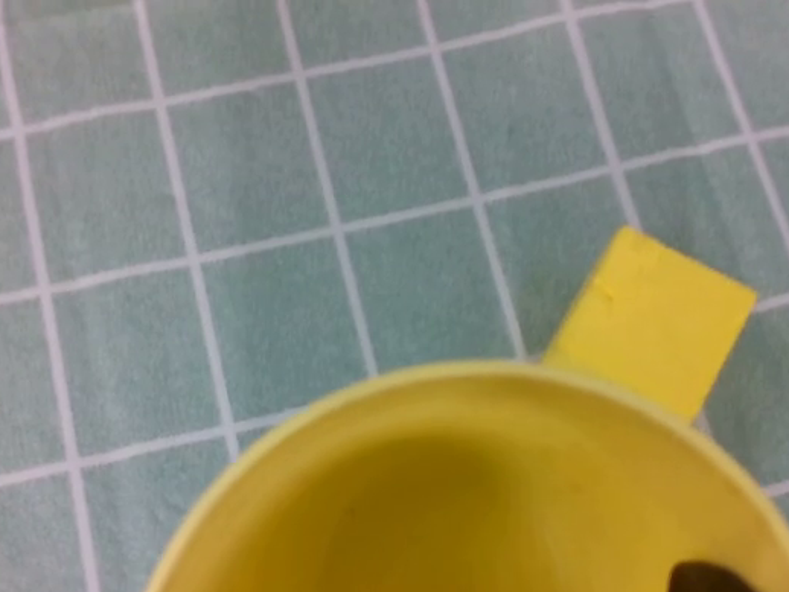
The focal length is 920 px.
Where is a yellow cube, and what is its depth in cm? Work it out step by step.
Location: (654, 320)
Endpoints: (581, 291), (722, 363)
Size in the image = sqrt((722 - 581)^2 + (363 - 291)^2) = 158 px
Physical size: about 3.7 cm
Distance = focal length * physical size / size in the image = 920 * 3.7 / 158 = 21.5 cm
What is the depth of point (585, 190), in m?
0.28
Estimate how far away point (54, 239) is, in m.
0.27
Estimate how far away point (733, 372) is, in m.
0.27
